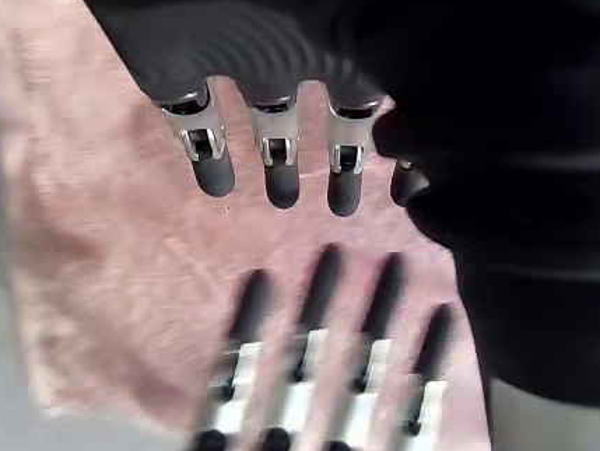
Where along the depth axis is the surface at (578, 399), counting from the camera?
From the lens, the surface at (578, 399) is about 6.4 cm away.

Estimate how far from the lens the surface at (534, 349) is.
The estimated depth of the surface at (534, 349) from the camera is 6.4 cm.

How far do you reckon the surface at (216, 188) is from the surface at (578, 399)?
The real-world distance between the surface at (216, 188) and the surface at (578, 399) is approximately 13.0 cm.

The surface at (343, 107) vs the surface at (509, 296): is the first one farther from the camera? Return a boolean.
true

